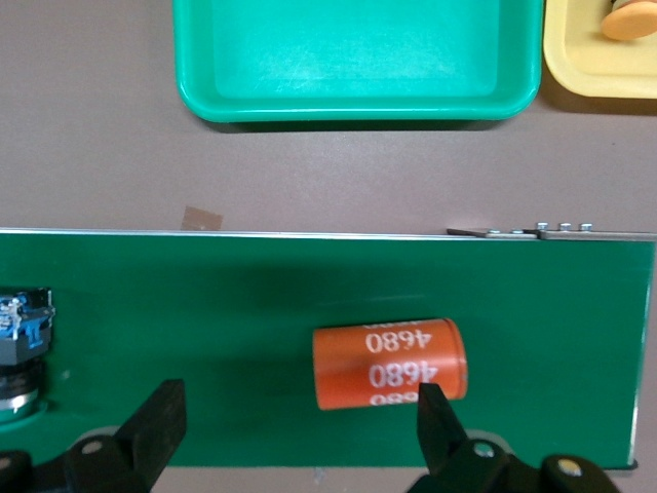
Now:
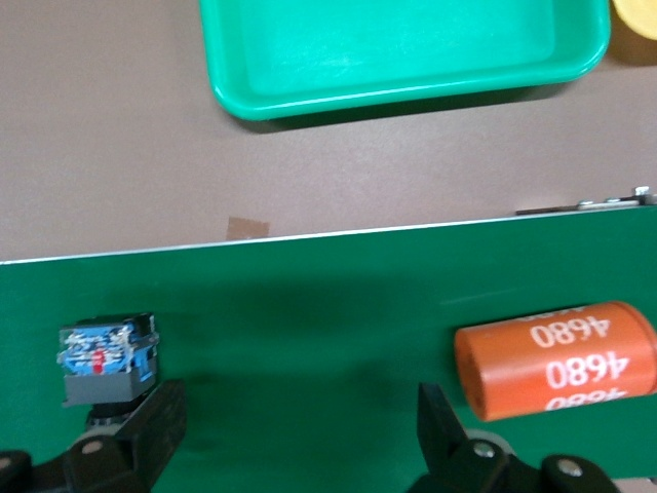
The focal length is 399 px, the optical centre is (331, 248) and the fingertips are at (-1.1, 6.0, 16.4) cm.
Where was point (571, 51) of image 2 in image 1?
[506, 92]
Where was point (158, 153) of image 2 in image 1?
[124, 140]
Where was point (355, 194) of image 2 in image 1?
[303, 198]
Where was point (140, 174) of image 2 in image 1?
[105, 157]
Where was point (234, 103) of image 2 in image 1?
[197, 104]
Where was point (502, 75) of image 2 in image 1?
[442, 107]
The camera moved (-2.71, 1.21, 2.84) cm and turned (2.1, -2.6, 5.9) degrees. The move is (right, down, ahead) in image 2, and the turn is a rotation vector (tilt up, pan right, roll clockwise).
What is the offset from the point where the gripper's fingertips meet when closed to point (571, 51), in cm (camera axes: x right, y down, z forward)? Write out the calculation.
Match in image 1: (506, 92)
Lens distortion: small
Without the rotation = (506, 92) rotated by (-2.1, 2.6, -5.9) degrees = (509, 88)
Disparity in x = 509 − 571 = -62 px
Pixels from centre = 509 − 331 = 178 px
Depth = (focal length × move right − pixels from centre × move ahead) ÷ disparity = (399 × (-2.71) − 178 × 2.84) ÷ (-62) = (-1081.29 − 505.52) ÷ (-62) = -1586.81 ÷ (-62) = 25.6 cm
Right of the camera ≈ 15.6 cm
Down from the camera ≈ -12.8 cm
Offset = (right, down, depth) − fingertips = (15.6, -12.8, 25.6) − (-1.1, 6.0, 16.4) = (16.7, -18.8, 9.2) cm
If I closed now, would that point be between the fingertips? no
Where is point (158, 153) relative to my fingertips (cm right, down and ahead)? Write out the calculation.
Match in image 1: (124, 140)
Lens distortion: small
Without the rotation = (124, 140) rotated by (-2.1, 2.6, -5.9) degrees = (139, 178)
Disparity in y = 178 − 153 = 25 px
Pixels from centre = 178 − 248 = -70 px
Depth = (focal length × move down − pixels from centre × move ahead) ÷ disparity = (399 × 1.21 − (-70) × 2.84) ÷ 25 = (482.79 − (-198.8)) ÷ 25 = 681.59 ÷ 25 = 27.3 cm
Right of the camera = (x − centre x) × depth ÷ focal length = (158 − 331) × 27.3 ÷ 399 = -11.8 cm
Down from the camera = (y − centre y) × depth ÷ focal length = (153 − 248) × 27.3 ÷ 399 = -6.5 cm
Offset = (right, down, depth) − fingertips = (-11.8, -6.5, 27.3) − (-1.1, 6.0, 16.4) = (-10.7, -12.5, 10.9) cm
If I closed now, would that point be between the fingertips? no
